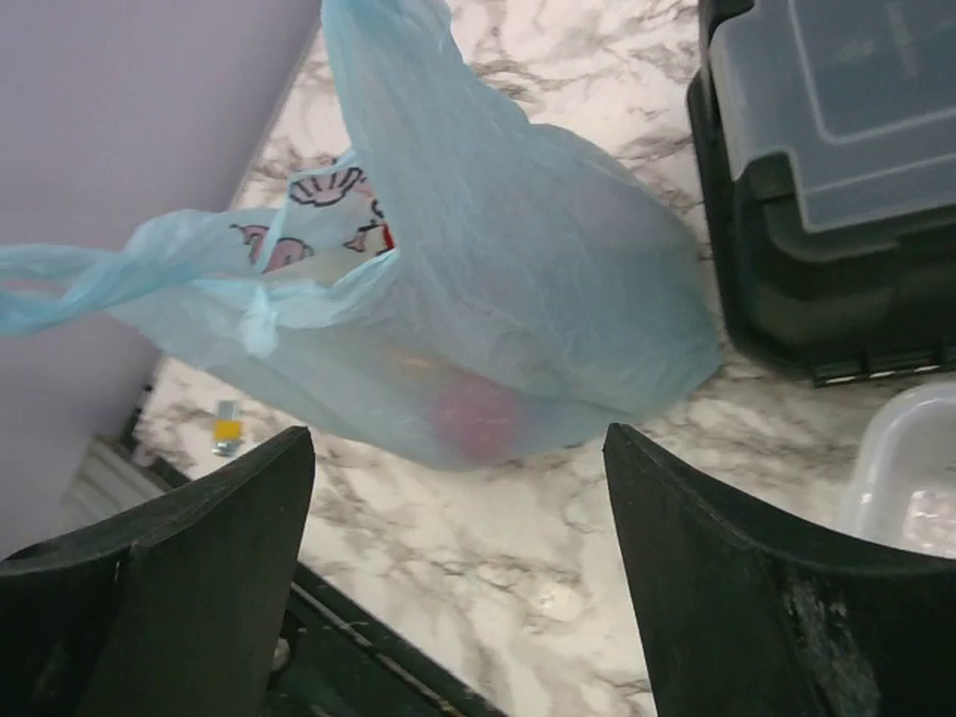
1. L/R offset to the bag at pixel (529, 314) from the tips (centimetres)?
3.0 cm to the right
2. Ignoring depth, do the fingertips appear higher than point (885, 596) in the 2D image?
yes
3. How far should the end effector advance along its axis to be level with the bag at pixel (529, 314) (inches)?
4.8 in
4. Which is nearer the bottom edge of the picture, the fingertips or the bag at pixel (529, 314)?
the fingertips
